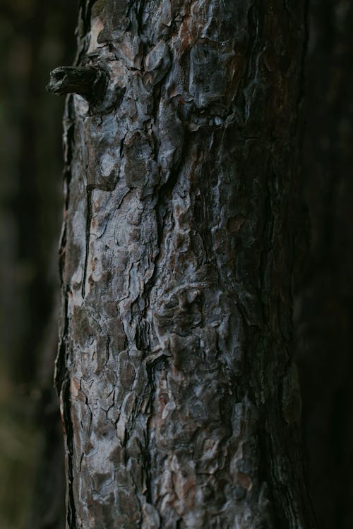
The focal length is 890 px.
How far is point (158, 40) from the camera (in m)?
0.972
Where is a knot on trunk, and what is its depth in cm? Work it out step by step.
Location: (78, 82)
Edge pixels: (50, 80), (106, 84)
Size in the image = √((106 - 50)² + (84 - 80)²) = 56 px
Real size ≈ 6.0 cm
Distance = focal length · real size / size in the image = 890 · 6.0 / 56 = 95.4 cm
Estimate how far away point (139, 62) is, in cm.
97.5
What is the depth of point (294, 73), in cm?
105.1
